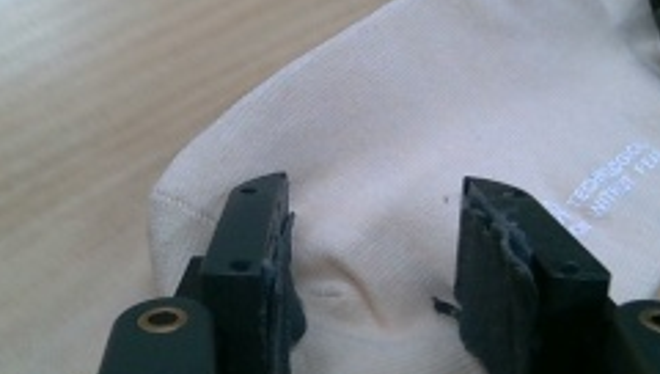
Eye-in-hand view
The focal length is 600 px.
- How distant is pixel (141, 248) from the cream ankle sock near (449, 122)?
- approximately 6.9 centimeters
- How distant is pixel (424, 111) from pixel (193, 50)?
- approximately 5.6 centimeters
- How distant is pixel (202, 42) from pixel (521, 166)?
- approximately 7.8 centimeters
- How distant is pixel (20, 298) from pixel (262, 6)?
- approximately 9.1 centimeters
